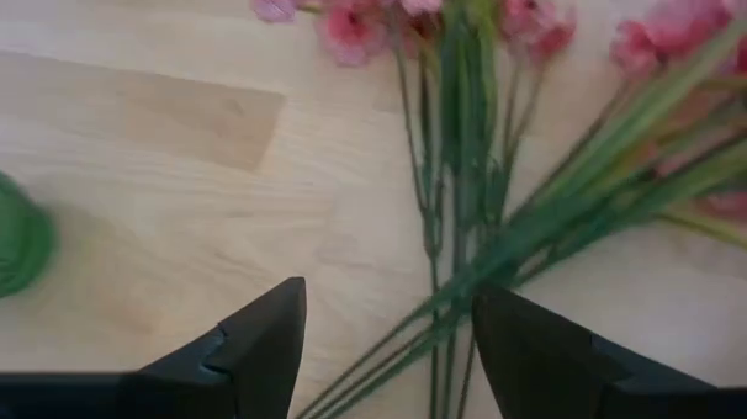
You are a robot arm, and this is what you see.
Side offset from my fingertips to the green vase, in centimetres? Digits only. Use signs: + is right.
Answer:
-18.0
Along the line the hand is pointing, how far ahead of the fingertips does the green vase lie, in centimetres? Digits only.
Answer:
8.2
